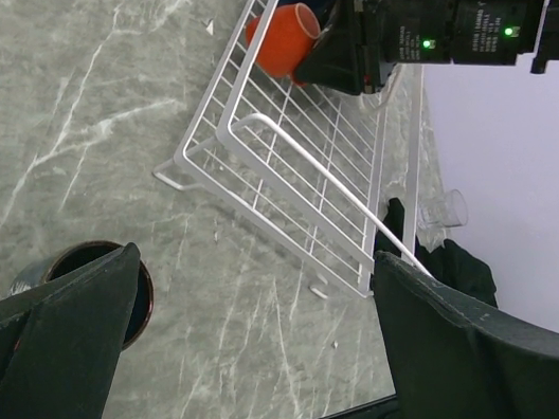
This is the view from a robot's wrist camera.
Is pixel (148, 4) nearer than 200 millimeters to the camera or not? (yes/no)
no
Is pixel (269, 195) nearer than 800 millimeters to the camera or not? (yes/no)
yes
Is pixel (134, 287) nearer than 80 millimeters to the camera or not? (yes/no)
no
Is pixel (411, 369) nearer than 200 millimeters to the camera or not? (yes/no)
yes
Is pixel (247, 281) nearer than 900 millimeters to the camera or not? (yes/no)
yes
